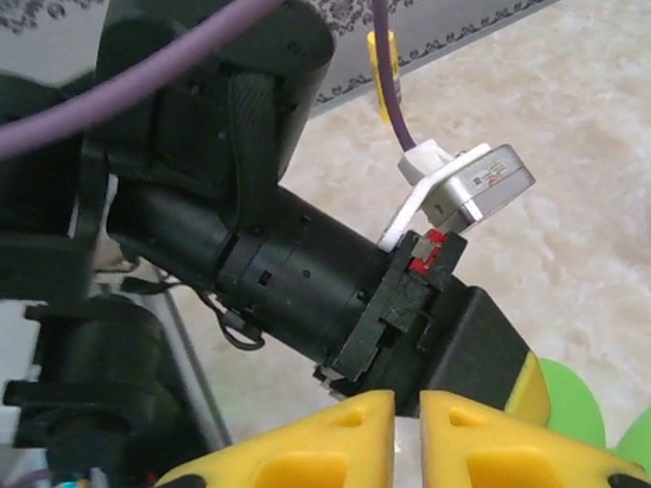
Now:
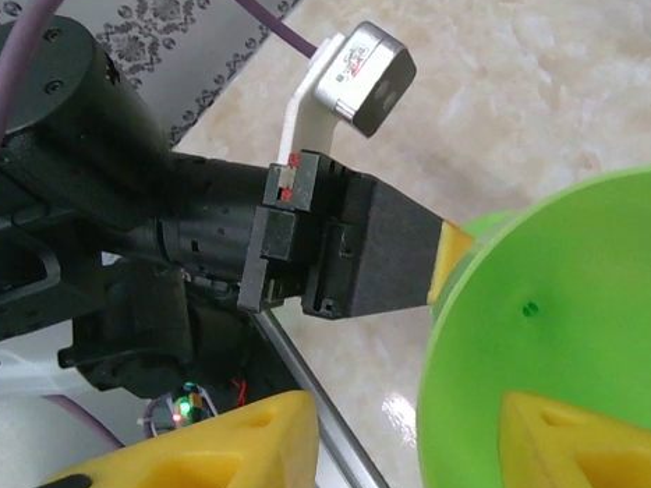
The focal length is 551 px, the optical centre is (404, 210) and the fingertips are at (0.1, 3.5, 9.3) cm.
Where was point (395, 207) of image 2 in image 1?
[490, 319]
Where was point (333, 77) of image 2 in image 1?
[470, 178]
